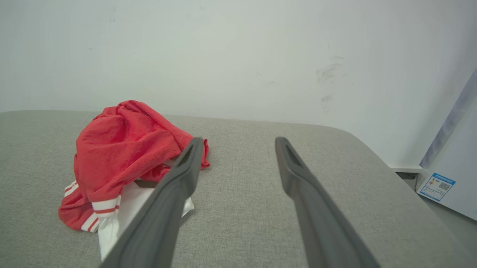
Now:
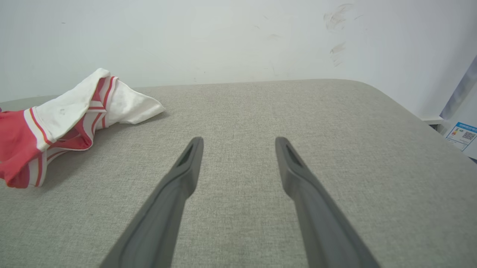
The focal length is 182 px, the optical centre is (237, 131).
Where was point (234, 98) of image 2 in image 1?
[235, 135]
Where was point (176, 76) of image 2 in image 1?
[183, 106]
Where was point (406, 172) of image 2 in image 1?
[371, 214]
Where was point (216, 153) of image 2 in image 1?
[217, 183]
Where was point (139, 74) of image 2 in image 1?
[149, 100]
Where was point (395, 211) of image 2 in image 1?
hidden
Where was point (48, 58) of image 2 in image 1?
[68, 76]
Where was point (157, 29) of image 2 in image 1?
[173, 65]
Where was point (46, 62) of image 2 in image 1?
[65, 79]
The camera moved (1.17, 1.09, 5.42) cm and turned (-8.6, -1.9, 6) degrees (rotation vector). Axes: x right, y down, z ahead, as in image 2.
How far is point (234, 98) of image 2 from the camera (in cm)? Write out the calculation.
Same point in image 1: (235, 135)
Lens distortion: small
Corrected for the turn = (235, 135) rotated by (8.6, 1.9, -6) degrees = (240, 107)
Parallax in y = 107 − 98 = 9 px, too small to triangulate
Depth ≈ 35.2 cm
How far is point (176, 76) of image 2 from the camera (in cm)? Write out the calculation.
Same point in image 1: (183, 106)
Lens distortion: small
Corrected for the turn = (183, 106) rotated by (8.6, 1.9, -6) degrees = (184, 83)
Parallax in x = 184 − 176 = 8 px, too small to triangulate
Depth ≈ 62.7 cm
